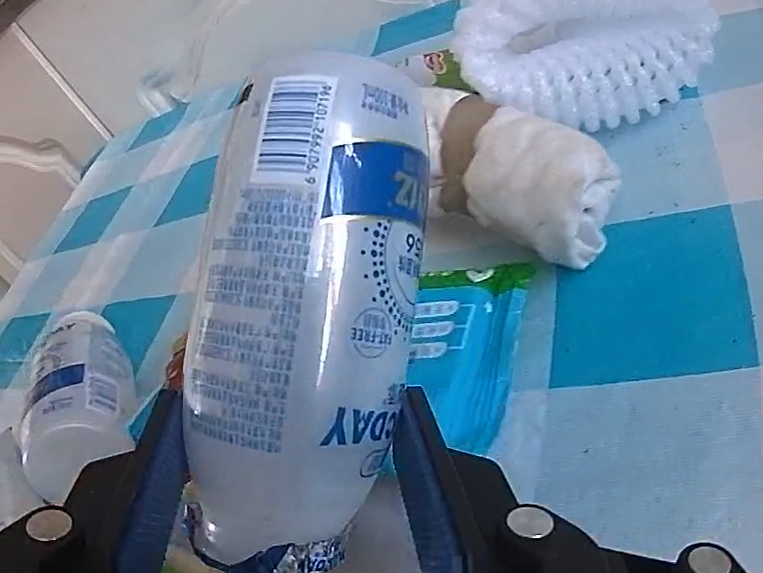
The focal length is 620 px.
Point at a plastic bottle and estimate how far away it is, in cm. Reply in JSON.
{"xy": [320, 201], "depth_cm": 10.1}
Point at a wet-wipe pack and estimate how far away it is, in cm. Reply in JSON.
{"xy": [469, 314], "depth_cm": 16.2}
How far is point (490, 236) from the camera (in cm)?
19.4
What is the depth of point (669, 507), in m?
0.11
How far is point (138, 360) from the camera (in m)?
0.26
